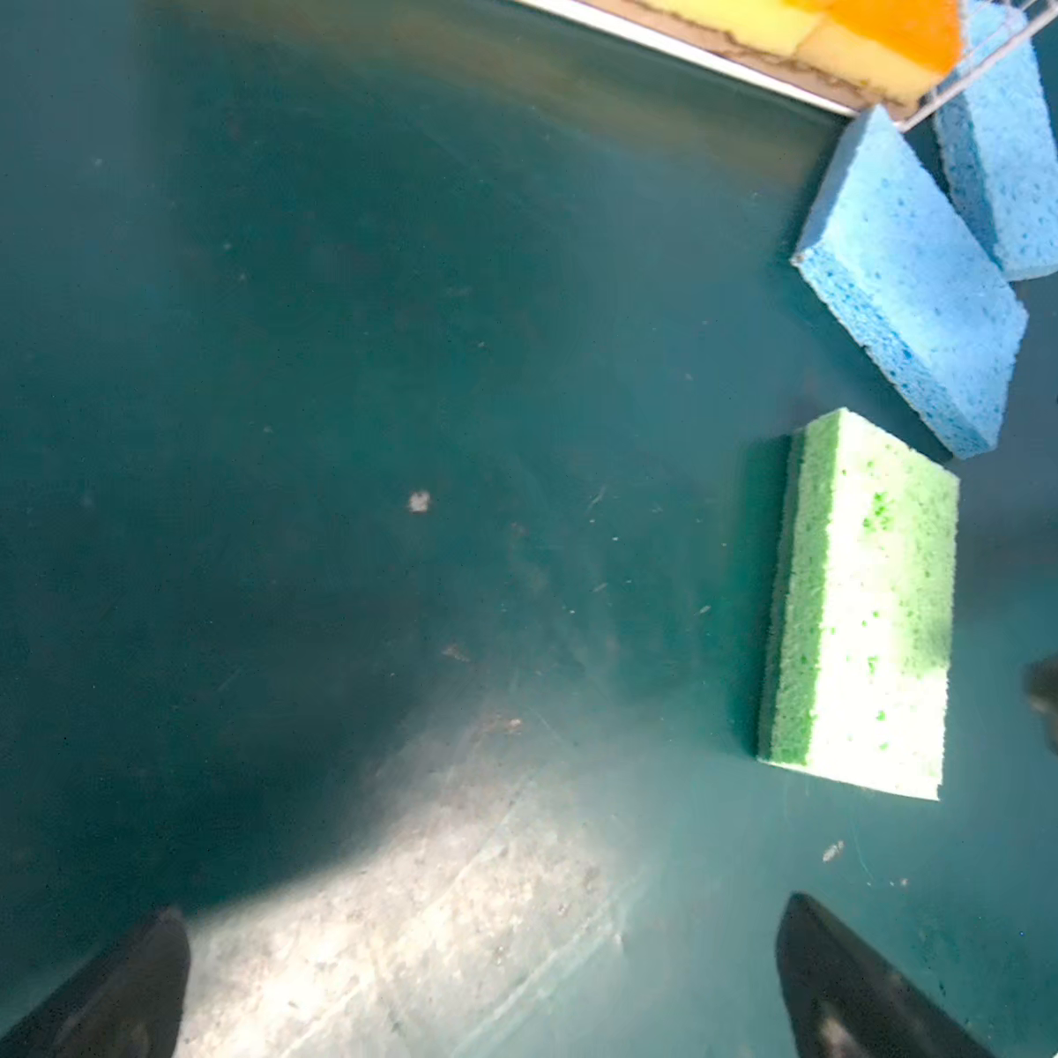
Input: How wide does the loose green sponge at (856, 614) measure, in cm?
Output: Probably around 6.7 centimeters.
